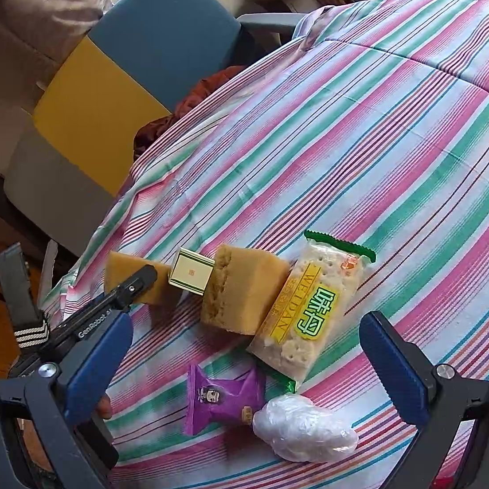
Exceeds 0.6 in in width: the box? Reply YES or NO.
YES
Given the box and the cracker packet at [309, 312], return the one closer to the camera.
The cracker packet
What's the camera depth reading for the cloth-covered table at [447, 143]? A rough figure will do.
7 in
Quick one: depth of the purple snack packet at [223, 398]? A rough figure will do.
6 in
